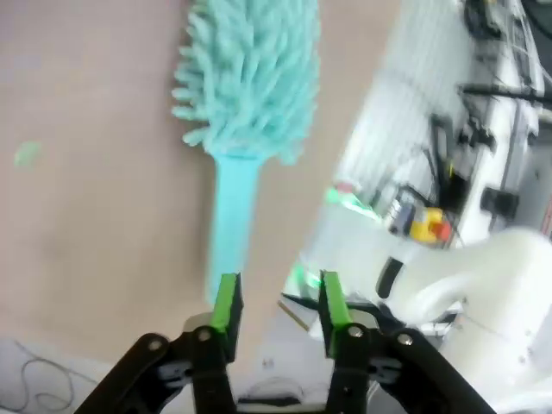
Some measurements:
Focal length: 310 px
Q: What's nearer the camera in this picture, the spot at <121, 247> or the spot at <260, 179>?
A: the spot at <121, 247>
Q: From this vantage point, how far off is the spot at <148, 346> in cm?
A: 9.2 centimeters
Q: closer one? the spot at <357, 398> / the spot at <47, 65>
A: the spot at <357, 398>
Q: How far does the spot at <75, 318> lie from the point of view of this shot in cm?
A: 22.6 centimeters
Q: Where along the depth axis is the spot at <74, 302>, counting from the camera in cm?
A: 22.5 centimeters
